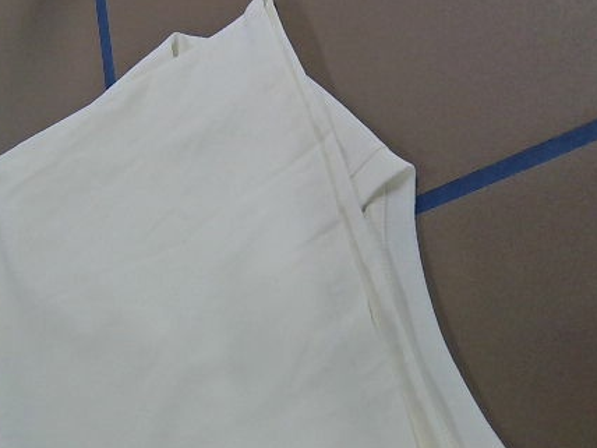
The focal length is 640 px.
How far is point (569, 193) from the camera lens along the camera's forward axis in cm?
30.4

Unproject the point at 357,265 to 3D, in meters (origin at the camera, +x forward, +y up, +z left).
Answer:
(0.346, -0.023, -0.032)

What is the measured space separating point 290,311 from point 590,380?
15.7 centimetres

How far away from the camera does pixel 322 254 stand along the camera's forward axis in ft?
1.181

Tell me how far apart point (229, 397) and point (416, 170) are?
0.164m

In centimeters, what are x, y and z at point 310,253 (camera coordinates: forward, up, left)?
(36.5, -1.7, -0.7)

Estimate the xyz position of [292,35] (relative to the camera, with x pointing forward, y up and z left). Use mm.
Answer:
(421, 122, 4)

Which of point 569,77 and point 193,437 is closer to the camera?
point 569,77

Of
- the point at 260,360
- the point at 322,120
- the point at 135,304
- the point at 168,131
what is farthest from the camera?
the point at 168,131

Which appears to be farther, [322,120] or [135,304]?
[135,304]

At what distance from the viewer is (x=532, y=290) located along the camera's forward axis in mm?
300

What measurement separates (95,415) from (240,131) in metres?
0.203

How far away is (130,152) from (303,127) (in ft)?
0.469

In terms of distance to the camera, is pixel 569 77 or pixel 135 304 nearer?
pixel 569 77

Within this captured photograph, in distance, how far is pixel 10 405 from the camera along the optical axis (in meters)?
0.452

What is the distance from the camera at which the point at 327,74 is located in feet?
1.306

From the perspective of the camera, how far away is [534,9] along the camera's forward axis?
34.1 centimetres

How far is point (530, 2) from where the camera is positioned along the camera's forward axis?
34.3cm

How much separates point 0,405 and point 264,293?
0.225 meters

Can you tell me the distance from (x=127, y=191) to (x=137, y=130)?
0.047 metres

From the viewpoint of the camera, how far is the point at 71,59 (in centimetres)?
53.2

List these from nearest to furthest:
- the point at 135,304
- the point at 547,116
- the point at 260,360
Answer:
the point at 547,116
the point at 260,360
the point at 135,304

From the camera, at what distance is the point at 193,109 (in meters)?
0.447
